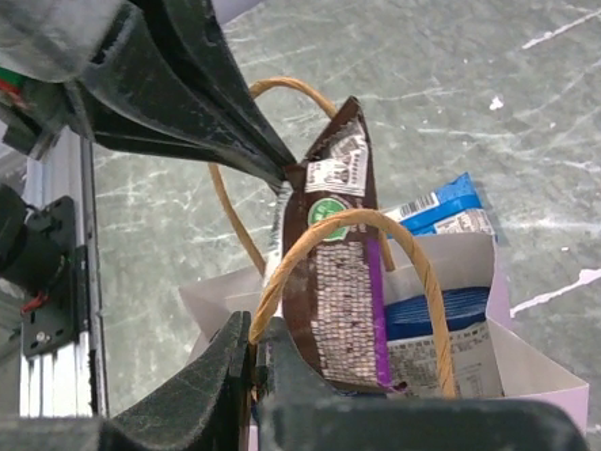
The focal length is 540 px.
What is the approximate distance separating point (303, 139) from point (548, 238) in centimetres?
25.4

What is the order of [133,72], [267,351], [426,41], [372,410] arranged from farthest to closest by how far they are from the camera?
1. [426,41]
2. [133,72]
3. [267,351]
4. [372,410]

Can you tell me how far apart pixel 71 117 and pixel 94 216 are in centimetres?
48.7

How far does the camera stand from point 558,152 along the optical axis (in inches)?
17.23

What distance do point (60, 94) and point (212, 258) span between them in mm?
373

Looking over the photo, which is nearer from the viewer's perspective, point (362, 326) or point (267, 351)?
point (267, 351)

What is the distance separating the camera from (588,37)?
48.0 cm

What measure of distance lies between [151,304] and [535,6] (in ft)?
1.53

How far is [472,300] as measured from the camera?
22.4cm

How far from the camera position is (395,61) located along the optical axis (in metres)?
0.56

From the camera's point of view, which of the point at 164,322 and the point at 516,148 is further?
the point at 164,322

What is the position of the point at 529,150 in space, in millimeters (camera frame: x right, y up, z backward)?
(188, 61, -448)

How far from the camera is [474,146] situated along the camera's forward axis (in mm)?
471

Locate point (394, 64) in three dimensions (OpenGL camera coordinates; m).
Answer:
(0.094, 0.162, -0.554)

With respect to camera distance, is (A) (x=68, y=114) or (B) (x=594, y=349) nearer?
(A) (x=68, y=114)

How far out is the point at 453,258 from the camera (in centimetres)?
22.8

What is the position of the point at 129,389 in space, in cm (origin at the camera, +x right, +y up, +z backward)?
(-16.0, -15.3, -48.5)

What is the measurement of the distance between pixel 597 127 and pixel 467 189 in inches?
4.55

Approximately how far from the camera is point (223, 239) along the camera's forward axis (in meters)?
0.53

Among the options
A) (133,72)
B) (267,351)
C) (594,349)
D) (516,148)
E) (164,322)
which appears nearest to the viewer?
(267,351)

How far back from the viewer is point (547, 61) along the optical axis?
1.590 feet

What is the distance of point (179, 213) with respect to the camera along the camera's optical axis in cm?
57.1
